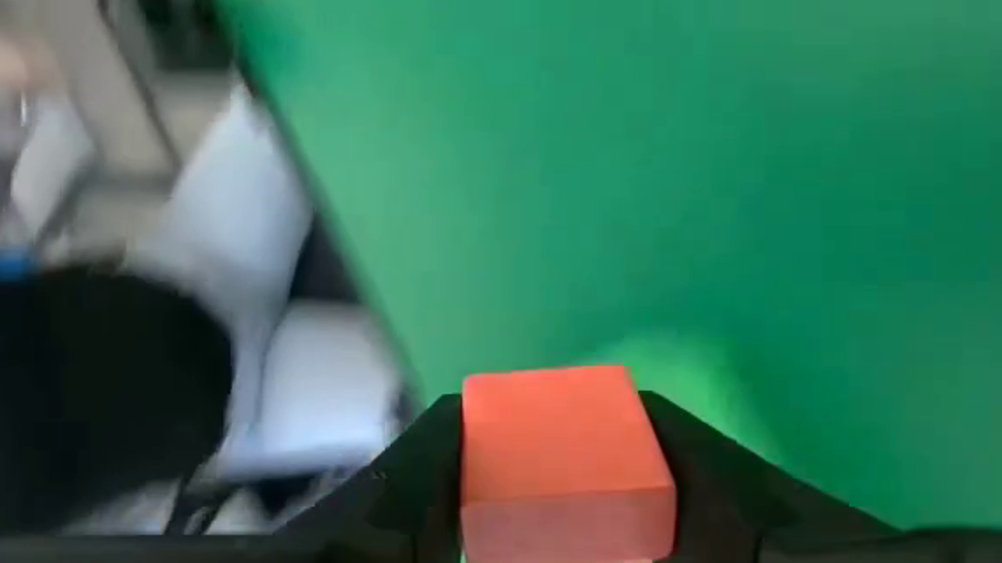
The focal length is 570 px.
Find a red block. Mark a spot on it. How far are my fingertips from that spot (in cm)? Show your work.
Where the fingertips would meet: at (539, 418), depth ≈ 10.9 cm
Red block: at (563, 461), depth ≈ 8.1 cm
Forward = object depth - fingertip depth = 8.1 - 10.9 = -2.8 cm
Right of the fingertips ≈ 0.1 cm
Down from the fingertips ≈ 0.1 cm
Total distance = sqrt(forward^2 + right^2 + down^2) = sqrt((-2.8)^2 + 0.1^2 + 0.1^2) = 2.8 cm
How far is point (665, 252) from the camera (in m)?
0.179
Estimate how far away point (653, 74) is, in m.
0.168
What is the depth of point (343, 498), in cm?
6.6
